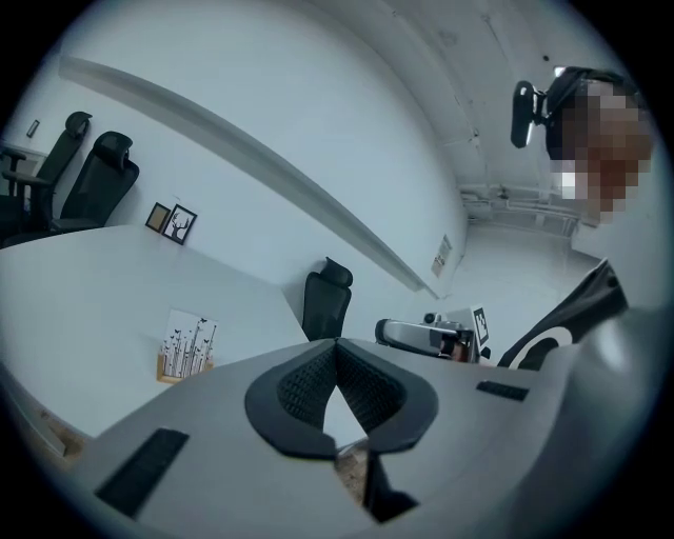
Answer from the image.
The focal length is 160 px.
Which is the more distant of pixel 302,296 and pixel 419,214?
=> pixel 419,214
What's the camera depth reading for pixel 431,258? (in metres)
=> 1.80 m
Distance between pixel 410,268 and pixel 431,258 please
(in metres)
=> 0.45 m
Tell me how far into the scene pixel 410,268 sits, measured from the camera. (in metres)
=> 1.62 m
I need to know which is nearer the camera, pixel 437,230 or pixel 405,239.
=> pixel 405,239
Is the camera more than 3.9 m away from pixel 392,291? Return a boolean.
=> false
Estimate the true distance between pixel 437,230 and pixel 302,296. (in metres)
=> 1.76 m
